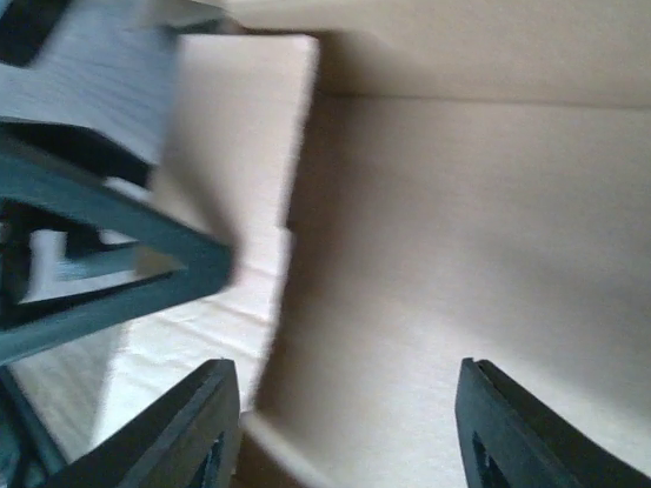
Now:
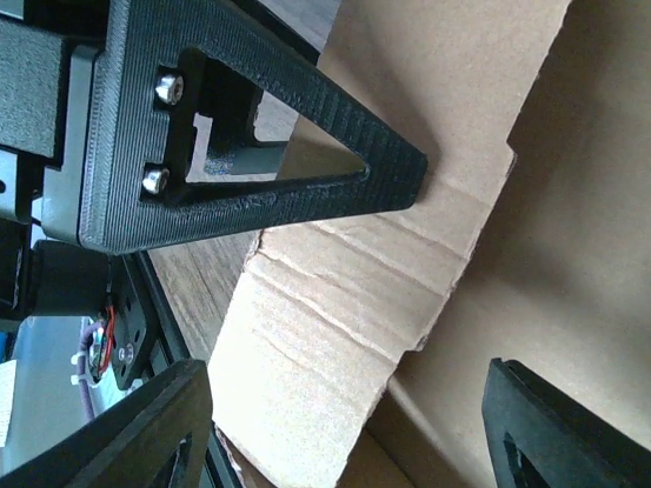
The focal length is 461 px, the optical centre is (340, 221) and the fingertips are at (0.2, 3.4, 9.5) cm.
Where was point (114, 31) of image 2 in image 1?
out of view
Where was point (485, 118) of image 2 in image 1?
[267, 210]
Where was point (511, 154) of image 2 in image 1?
[290, 235]
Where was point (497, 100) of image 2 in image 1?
[272, 196]
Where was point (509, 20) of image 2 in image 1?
[268, 139]
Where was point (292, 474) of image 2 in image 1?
out of view
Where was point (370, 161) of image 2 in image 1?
[187, 260]
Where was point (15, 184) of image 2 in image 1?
out of view
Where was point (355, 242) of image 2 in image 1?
[192, 327]
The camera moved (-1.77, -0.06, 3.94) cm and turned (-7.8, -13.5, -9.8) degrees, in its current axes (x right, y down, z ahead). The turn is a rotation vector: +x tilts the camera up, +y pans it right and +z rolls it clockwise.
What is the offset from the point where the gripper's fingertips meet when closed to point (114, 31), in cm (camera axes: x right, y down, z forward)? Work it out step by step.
Same point in image 1: out of view, so can't triangulate
Depth by eye ≈ 9.0 cm
Right of the camera = (x - centre x) * depth / focal length = (114 - 340) * 9.0 / 461 = -4.4 cm
Down from the camera = (y - centre y) * depth / focal length = (31 - 221) * 9.0 / 461 = -3.7 cm
Offset = (right, down, depth) - fingertips = (-4.4, -3.7, 9.0) - (0.2, 3.4, 9.5) = (-4.6, -7.1, -0.5) cm
Between the fingers? no
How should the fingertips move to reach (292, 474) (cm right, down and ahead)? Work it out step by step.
Same point in image 1: out of view, so can't triangulate
Depth by eye ≈ 13.8 cm
Right of the camera = (x - centre x) * depth / focal length = (292 - 340) * 13.8 / 461 = -1.4 cm
Down from the camera = (y - centre y) * depth / focal length = (474 - 221) * 13.8 / 461 = 7.6 cm
Offset = (right, down, depth) - fingertips = (-1.4, 7.6, 13.8) - (0.2, 3.4, 9.5) = (-1.6, 4.2, 4.3) cm
Between the fingers? no
